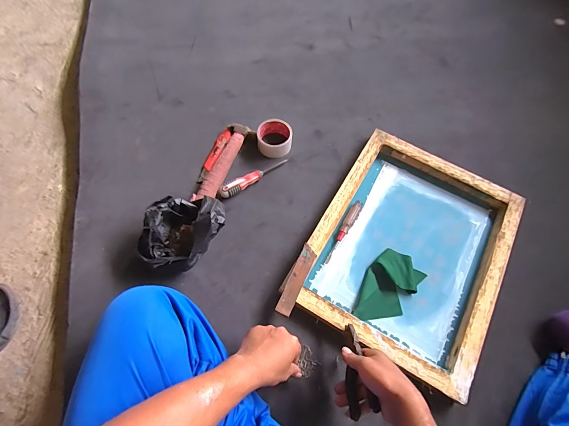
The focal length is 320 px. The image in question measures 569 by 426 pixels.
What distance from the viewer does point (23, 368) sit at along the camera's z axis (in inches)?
23.46

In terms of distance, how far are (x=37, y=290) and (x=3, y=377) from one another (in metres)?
0.161

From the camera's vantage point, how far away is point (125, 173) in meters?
0.761

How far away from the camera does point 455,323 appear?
63.8 cm

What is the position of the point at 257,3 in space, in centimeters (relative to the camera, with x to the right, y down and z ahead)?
(-8.2, -63.6, 97.6)

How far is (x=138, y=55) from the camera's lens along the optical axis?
85.9 cm

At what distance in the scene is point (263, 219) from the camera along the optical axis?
0.727 m

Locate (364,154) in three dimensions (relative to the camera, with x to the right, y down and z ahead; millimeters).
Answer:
(190, -140, 766)

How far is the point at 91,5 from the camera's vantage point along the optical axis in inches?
37.60

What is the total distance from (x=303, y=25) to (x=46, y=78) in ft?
2.462

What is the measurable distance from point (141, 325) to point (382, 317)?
1.458 feet

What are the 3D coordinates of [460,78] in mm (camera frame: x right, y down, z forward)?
(483, -370, 890)

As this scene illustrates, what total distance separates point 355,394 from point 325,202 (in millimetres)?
394

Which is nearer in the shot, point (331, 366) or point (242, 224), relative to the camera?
point (331, 366)

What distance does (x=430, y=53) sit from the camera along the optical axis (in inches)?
36.26

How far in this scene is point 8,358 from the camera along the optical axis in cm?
59.9

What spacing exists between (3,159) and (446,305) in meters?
1.075

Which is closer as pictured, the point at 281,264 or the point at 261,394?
the point at 261,394

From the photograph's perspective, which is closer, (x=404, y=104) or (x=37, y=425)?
(x=37, y=425)

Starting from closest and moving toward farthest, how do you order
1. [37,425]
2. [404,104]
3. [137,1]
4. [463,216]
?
[37,425] → [463,216] → [404,104] → [137,1]

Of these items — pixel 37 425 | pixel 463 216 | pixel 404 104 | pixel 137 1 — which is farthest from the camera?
pixel 137 1

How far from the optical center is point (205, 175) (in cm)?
75.0

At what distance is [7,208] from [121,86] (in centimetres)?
39.1
